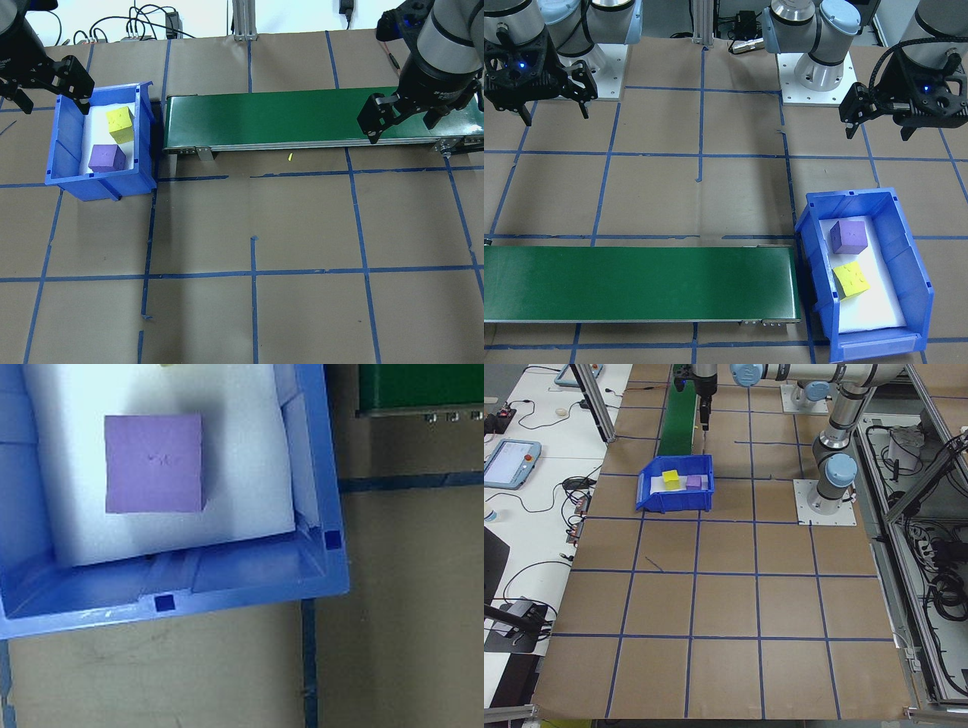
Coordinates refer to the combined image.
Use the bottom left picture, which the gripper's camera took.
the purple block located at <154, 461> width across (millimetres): 58
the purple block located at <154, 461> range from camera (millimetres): 386
